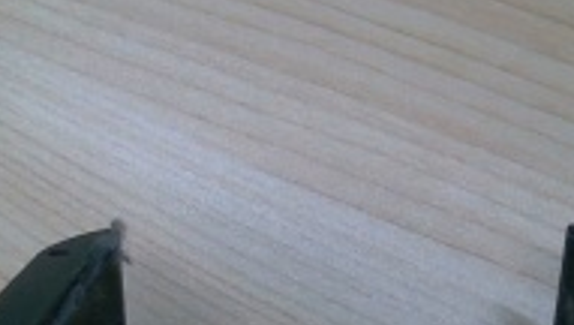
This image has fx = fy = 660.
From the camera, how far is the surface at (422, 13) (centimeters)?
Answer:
19.3 centimeters
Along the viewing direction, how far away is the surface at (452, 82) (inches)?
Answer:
7.1 inches
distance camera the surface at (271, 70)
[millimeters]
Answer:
184 millimeters
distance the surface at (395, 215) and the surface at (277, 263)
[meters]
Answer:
0.031 meters
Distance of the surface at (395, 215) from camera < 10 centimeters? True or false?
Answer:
false
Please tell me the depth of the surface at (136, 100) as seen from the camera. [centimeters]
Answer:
18.0 centimeters
